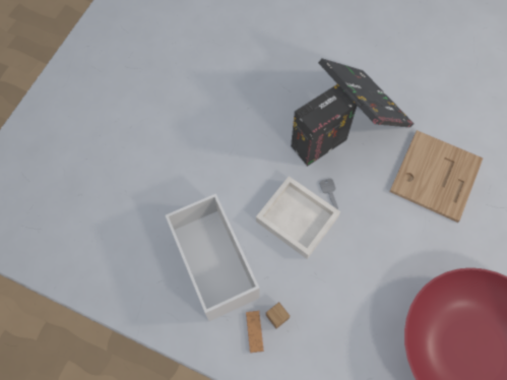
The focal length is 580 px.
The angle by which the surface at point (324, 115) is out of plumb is 90 deg.
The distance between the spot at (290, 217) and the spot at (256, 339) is 6.7 inches.
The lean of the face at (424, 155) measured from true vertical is 90 deg.
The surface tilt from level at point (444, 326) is 4 deg.
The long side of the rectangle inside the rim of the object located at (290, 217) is 3.0 inches.
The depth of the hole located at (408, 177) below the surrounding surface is 0.2 inches.
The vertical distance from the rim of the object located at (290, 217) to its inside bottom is 0.6 inches.
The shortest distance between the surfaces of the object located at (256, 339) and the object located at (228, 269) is 0.4 inches.
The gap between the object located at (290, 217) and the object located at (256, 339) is 3.8 inches.
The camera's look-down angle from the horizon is 68 deg.
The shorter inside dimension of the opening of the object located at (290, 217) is 2.5 inches.
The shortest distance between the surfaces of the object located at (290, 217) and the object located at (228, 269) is 1.6 inches.
